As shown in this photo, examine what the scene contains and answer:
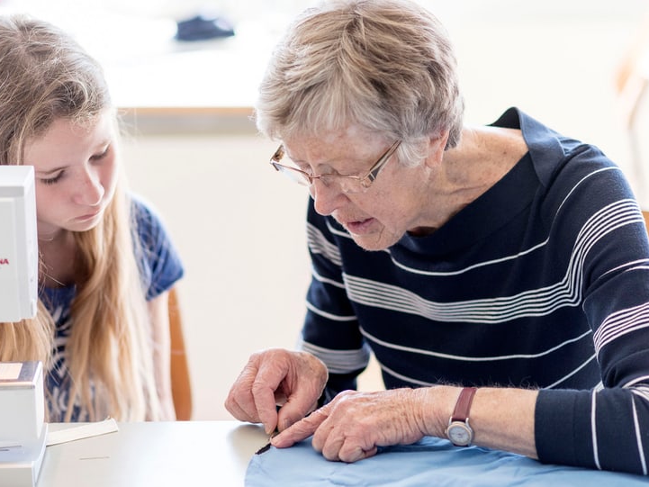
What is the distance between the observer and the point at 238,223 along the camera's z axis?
10.3 ft

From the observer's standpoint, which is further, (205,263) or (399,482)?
(205,263)

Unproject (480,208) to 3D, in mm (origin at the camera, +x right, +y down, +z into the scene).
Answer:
(246, -56, 1577)

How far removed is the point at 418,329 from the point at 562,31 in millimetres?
2674

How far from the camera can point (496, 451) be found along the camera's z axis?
1.33 meters

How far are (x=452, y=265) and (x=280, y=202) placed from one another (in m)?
1.55

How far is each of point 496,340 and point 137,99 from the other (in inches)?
73.5

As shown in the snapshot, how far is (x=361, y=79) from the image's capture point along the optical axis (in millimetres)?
1350

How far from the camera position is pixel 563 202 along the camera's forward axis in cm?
151

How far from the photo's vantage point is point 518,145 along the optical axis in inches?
63.2

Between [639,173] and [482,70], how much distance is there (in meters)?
0.75

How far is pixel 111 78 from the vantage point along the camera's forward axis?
3.31 meters

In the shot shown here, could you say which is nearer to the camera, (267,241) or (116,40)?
(267,241)

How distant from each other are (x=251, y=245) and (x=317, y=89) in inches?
71.4

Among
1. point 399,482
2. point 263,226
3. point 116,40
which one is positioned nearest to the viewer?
point 399,482

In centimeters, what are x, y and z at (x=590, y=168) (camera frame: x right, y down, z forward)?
(40, -11, 151)

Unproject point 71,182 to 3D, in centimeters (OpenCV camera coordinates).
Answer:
(-42, -10, 164)

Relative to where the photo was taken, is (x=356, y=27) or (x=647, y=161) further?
(x=647, y=161)

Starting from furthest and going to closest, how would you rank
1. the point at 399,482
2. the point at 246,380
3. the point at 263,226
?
1. the point at 263,226
2. the point at 246,380
3. the point at 399,482

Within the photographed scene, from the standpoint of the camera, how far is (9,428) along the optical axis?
1267 mm

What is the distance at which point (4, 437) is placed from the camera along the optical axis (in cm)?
127

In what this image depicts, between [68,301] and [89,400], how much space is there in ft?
0.63

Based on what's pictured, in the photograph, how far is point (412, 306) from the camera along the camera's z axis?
1.72m
